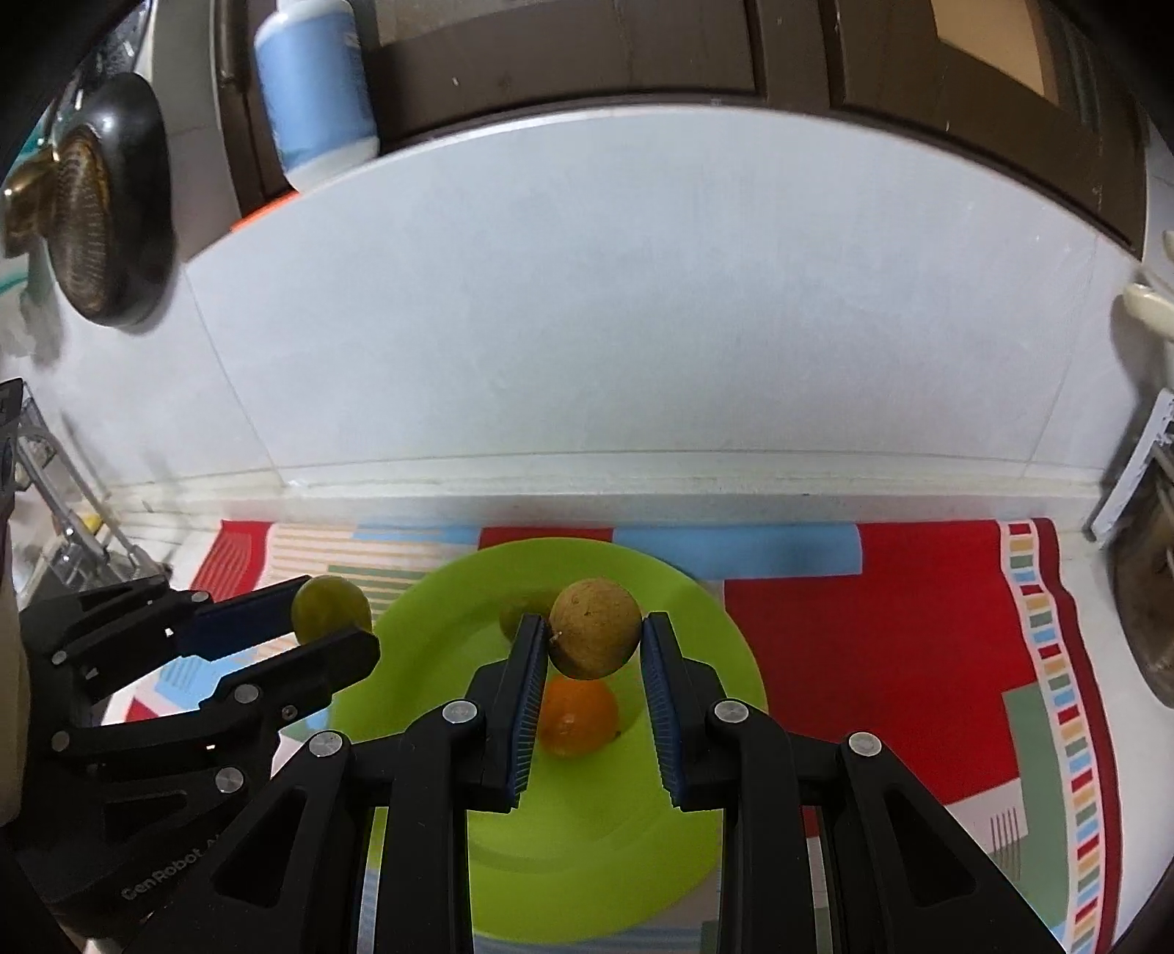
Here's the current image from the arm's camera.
in the image, relative to the orange at <580, 713>, is the green fruit at <328, 604> left or right?
=> left
Does sliding the orange at <580, 713> across to the brown round fruit at <593, 614> bring it closer to the camera or take it farther from the camera?
=> closer
To end up at the brown round fruit at <593, 614>, should the green fruit at <328, 604> be nudged left or right?
=> right
Relative to the photo, should the green fruit at <328, 604> be pushed down or up so it arrives at the plate at <596, 849>?
=> down
Can you tell me if the brown round fruit at <593, 614> is narrow enough for a gripper that opens to 1 centimeter? Return a boolean.
=> false
Which vertical direction in the frame gets the brown round fruit at <593, 614> over to the plate at <596, 849>?
=> down
To bring the plate at <596, 849> to the green fruit at <328, 604>, is the motion to the right or to the left in the image?
=> left
